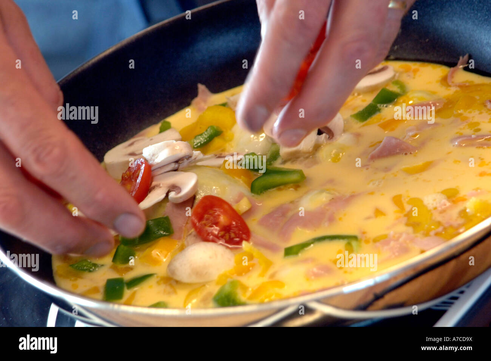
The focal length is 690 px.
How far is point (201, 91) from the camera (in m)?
0.383
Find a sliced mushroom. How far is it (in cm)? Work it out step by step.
Position in the image: (133, 151)
Edge pixels: (106, 166), (175, 129)
Size in the image = sqrt((175 - 106)^2 + (166 - 129)^2) = 78 px
Physical size: about 3.8 cm
Depth = focal length * physical size / size in the image = 690 * 3.8 / 78 = 33.6 cm
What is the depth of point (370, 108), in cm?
33.8
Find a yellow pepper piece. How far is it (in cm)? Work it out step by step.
Position in the image: (209, 120)
Edge pixels: (185, 141), (235, 115)
Size in the image = sqrt((235 - 185)^2 + (141 - 115)^2) = 56 px
Physical size: about 2.9 cm
Depth = focal length * physical size / size in the image = 690 * 2.9 / 56 = 35.7 cm
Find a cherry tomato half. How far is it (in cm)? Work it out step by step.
Position in the image: (306, 65)
Edge pixels: (286, 103), (326, 21)
Size in the image = sqrt((326 - 286)^2 + (103 - 21)^2) = 91 px
Physical size: about 3.5 cm
Depth = focal length * physical size / size in the image = 690 * 3.5 / 91 = 26.5 cm
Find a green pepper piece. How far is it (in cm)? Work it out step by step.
Position in the image: (317, 239)
Edge pixels: (284, 250), (357, 236)
Size in the image = sqrt((357 - 284)^2 + (250 - 236)^2) = 74 px
Physical size: about 2.9 cm
Depth = focal length * physical size / size in the image = 690 * 2.9 / 74 = 27.0 cm
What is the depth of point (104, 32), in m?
0.451
